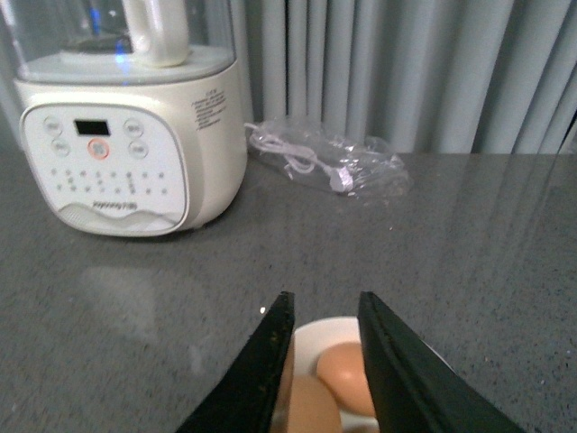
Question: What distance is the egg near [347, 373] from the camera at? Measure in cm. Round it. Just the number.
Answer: 21

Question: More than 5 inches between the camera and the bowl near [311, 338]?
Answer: yes

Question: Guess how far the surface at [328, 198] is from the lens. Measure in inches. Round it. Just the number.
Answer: 19

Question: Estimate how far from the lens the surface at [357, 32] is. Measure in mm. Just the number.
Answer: 522

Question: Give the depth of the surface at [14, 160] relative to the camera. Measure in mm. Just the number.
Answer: 606

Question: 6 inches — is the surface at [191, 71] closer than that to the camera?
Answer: no

